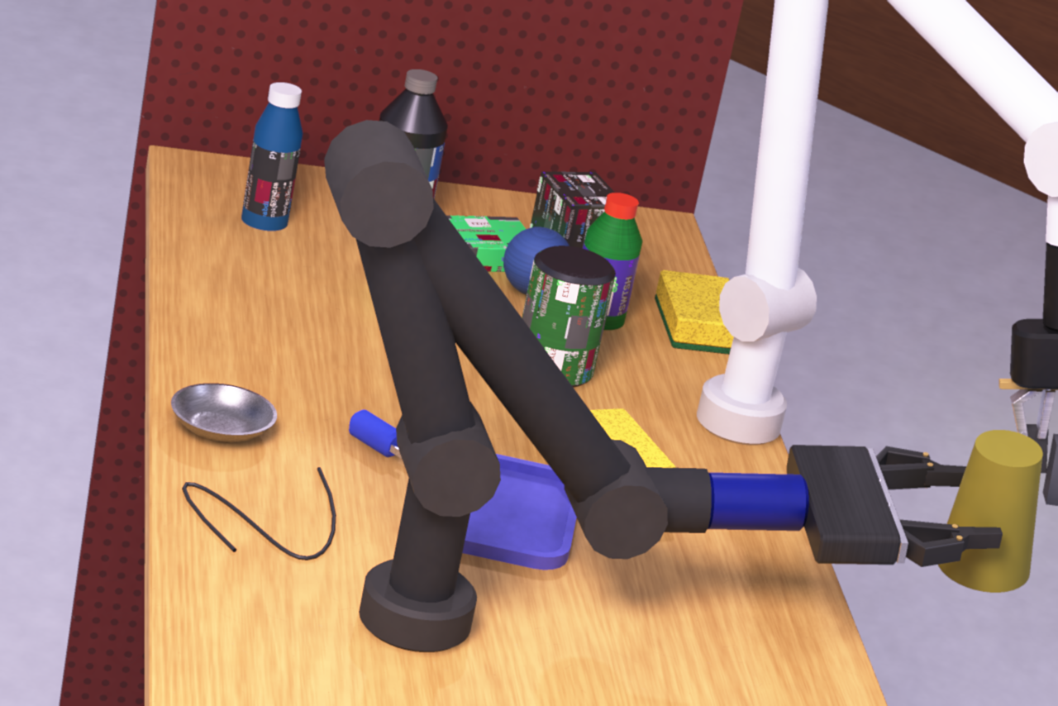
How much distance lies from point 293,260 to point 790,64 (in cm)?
55.0

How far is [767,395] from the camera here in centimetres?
259.7

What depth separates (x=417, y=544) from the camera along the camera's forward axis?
2168 millimetres

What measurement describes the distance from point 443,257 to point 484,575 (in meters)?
0.346

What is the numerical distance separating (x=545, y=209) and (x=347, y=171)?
84.2cm

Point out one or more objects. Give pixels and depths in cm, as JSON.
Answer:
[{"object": "plug", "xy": [374, 433], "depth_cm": 244.7}, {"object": "cup", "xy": [1001, 504], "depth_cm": 225.4}]

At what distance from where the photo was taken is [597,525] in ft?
7.255

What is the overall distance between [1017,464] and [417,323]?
0.495 metres

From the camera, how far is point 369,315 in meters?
2.689

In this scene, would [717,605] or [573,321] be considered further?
[573,321]

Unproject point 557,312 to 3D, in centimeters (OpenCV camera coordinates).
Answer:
(2.5, -3.5, 259.2)

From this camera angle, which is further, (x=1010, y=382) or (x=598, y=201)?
(x=598, y=201)

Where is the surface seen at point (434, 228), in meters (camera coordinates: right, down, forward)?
(-0.066, -0.087, 2.052)

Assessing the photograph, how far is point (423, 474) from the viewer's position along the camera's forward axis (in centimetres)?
212.2

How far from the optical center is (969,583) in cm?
228.7

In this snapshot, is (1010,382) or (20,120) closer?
(1010,382)

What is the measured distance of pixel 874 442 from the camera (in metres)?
4.702

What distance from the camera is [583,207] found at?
2.795 m
